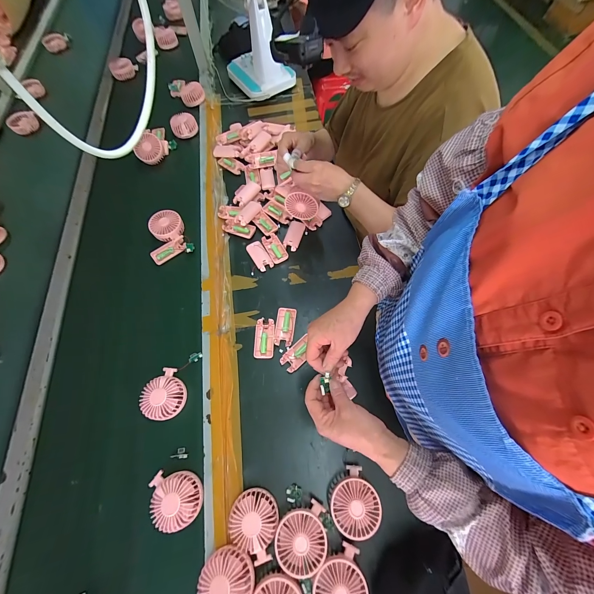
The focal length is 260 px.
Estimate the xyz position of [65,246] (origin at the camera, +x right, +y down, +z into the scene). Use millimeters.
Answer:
(-681, -149, 761)

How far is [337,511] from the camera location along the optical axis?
47.1 cm

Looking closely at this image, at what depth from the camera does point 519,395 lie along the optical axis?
17.7 cm

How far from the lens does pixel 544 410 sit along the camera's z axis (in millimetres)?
162

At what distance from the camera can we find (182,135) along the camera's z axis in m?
0.942

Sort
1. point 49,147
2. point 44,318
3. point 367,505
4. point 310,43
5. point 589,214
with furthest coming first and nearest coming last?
1. point 49,147
2. point 44,318
3. point 367,505
4. point 310,43
5. point 589,214

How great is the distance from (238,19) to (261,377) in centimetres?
167.8

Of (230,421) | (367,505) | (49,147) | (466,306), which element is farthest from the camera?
(49,147)

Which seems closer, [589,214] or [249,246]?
[589,214]

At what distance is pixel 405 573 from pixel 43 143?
1.751m

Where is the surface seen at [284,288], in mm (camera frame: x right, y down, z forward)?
(-36, -22, 700)

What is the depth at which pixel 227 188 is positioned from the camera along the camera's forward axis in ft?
2.879

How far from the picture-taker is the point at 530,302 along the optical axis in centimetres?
17.9

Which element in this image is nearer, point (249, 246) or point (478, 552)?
point (478, 552)

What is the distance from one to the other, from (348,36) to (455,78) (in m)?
0.196

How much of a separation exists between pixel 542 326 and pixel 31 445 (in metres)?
0.874

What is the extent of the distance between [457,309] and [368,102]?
0.601m

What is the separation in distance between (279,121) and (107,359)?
0.990 metres

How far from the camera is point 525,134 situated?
0.609ft

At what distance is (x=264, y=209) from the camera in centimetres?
80.0

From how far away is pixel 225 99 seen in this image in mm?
1073

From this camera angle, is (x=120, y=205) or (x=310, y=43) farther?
(x=120, y=205)

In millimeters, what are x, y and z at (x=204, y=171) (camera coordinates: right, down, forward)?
(-300, -405, 839)
